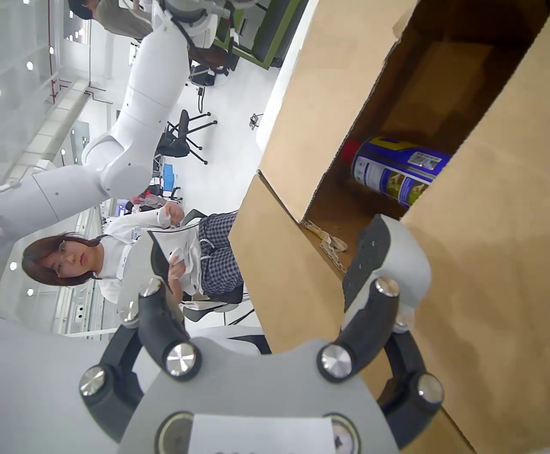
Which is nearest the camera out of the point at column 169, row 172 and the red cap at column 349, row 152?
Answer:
The red cap at column 349, row 152.
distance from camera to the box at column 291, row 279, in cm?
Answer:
Roughly 20.1 centimeters.
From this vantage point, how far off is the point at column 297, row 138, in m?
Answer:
Roughly 0.199 meters.
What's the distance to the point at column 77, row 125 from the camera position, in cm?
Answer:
Roughly 448.6 centimeters.
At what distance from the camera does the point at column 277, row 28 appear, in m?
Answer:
Roughly 1.279 meters.
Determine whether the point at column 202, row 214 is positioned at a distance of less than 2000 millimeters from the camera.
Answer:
Yes.
